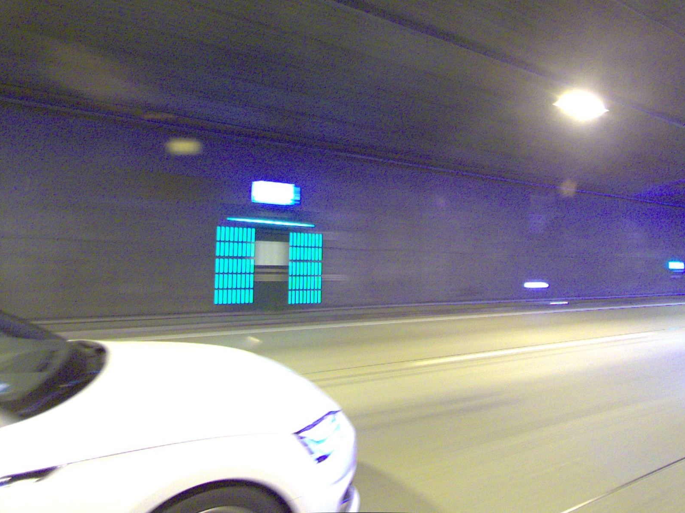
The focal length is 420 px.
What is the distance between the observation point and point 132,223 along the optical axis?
927 cm

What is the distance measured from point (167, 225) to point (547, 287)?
519 inches

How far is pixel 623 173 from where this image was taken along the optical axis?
1577 centimetres

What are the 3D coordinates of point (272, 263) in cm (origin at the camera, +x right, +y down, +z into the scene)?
(-176, 16, 1084)

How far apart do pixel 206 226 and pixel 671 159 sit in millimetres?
14930

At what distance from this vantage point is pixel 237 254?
10.3m

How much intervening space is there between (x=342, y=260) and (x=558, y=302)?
26.0 ft

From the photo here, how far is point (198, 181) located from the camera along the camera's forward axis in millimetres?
9916

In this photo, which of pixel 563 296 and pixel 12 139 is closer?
pixel 12 139

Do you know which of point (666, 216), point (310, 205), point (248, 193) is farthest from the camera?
point (666, 216)

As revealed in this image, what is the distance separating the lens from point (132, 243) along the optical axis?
9.25 metres

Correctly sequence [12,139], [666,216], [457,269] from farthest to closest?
[666,216], [457,269], [12,139]

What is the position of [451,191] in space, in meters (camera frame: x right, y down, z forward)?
(3.51, -2.01, 13.45)

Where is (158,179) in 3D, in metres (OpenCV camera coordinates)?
(-4.07, -1.65, 9.59)

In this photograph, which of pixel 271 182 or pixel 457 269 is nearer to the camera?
pixel 271 182

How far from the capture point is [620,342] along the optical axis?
7.52 metres

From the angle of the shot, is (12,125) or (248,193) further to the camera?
(248,193)

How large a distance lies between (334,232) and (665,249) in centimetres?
1743

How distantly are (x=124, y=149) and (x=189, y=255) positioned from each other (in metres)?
2.51

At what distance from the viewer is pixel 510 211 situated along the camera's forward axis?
582 inches

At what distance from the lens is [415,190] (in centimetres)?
1279

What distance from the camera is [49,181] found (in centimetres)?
865

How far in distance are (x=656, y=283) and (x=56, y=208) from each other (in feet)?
74.7
